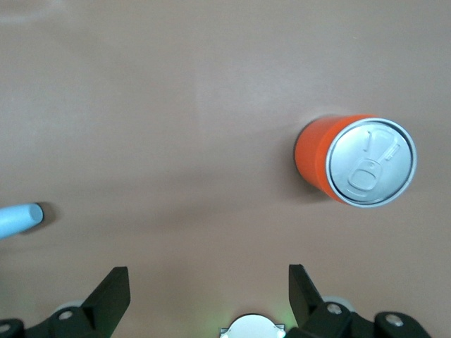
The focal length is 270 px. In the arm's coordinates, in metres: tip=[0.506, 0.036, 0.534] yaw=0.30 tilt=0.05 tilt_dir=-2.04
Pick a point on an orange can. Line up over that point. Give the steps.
Orange can: pixel (357, 158)
Going straight down, the gripper lands at: (228, 160)
Gap right in the picture: about 0.238 m
Gap up in the picture: about 0.026 m
Picture right, in the arm's axes = (cos(yaw), sin(yaw)) = (cos(0.30), sin(0.30)) = (0.955, 0.296)
Picture up, in the arm's axes = (-sin(yaw), cos(yaw)) = (-0.296, 0.955)
Move = gap right * picture right + gap up * picture up = 0.238 * (0.955, 0.296) + 0.026 * (-0.296, 0.955) = (0.220, 0.095) m
Target = tip + move = (0.506, 0.036) + (0.220, 0.095) = (0.726, 0.131) m
Length of the move = sqrt(0.220^2 + 0.095^2) = 0.240 m
Lined up before the move (within 0.02 m)? 0.240 >= 0.02, so no
